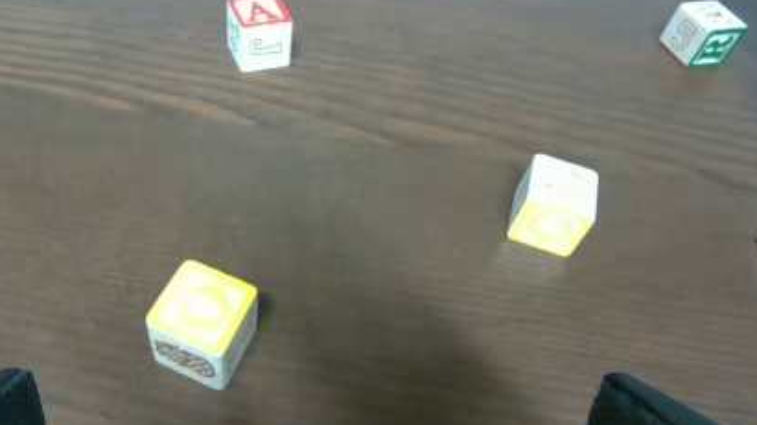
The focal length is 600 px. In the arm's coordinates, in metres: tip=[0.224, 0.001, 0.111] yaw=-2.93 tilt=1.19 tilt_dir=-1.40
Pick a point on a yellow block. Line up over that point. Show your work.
Yellow block: pixel (201, 308)
Where the gripper would land: below the picture
Gap right in the picture ≈ -0.028 m
Gap up in the picture ≈ 0.069 m
Picture right, in the arm's axes = (cos(yaw), sin(yaw)) = (cos(-2.93), sin(-2.93)) = (-0.978, -0.210)
Picture up, in the arm's axes = (-sin(yaw), cos(yaw)) = (0.210, -0.978)
Move = gap right · picture right + gap up · picture up = -0.028 · (-0.978, -0.210) + 0.069 · (0.210, -0.978) = (0.042, -0.062) m
Target = tip + move = (0.224, 0.001) + (0.042, -0.062) = (0.266, -0.061) m
Length of the move = √(0.042² + (-0.062)²) = 0.075 m
Lined up already (within 0.02 m)? 0.075 ≥ 0.02, so no
